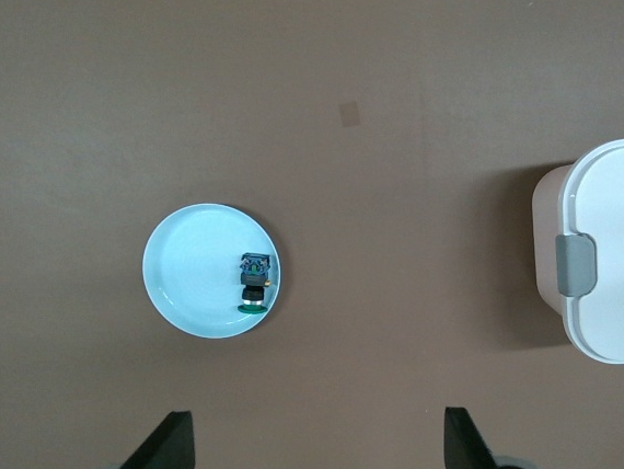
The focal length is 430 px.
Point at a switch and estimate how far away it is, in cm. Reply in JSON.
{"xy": [255, 284], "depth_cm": 55.6}
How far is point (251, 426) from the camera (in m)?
0.625
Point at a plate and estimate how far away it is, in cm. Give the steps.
Location: (192, 262)
Endpoints: (142, 271), (280, 271)
Apparent size = 280 - 142 = 138 px
Physical size ≈ 18.5 cm
Depth = focal length · physical size / apparent size = 430 · 18.5 / 138 = 57.6 cm
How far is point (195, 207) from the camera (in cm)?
55.3
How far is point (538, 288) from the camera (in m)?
0.590
